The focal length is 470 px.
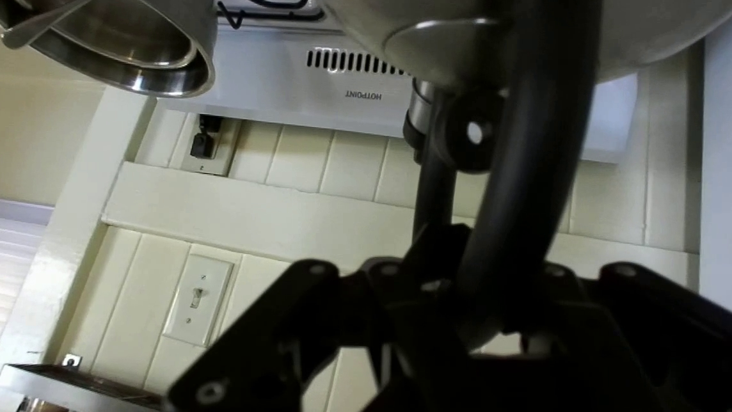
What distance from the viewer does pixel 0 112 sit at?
95.3 centimetres

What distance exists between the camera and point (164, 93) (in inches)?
20.46

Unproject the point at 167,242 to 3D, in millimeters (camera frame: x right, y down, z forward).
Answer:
(-284, 52, 665)

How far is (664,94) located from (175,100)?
64.6 cm

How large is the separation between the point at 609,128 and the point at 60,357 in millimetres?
756

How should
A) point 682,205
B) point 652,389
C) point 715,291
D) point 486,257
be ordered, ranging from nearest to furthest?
point 652,389 < point 486,257 < point 715,291 < point 682,205

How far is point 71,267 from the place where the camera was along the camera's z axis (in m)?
0.664

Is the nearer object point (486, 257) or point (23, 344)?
point (486, 257)

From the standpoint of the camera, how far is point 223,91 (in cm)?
61.7

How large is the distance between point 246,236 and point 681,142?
22.40 inches

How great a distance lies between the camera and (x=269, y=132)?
698 millimetres

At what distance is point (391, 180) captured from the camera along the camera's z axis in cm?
63.9

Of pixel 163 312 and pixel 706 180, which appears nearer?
pixel 706 180

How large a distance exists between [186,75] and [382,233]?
11.80 inches

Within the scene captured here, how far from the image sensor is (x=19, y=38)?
0.451m

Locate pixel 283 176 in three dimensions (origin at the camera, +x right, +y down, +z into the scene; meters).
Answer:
(-0.119, -0.042, 0.671)

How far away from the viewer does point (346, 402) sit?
0.115 meters

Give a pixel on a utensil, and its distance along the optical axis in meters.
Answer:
(54, 16), 0.457 meters
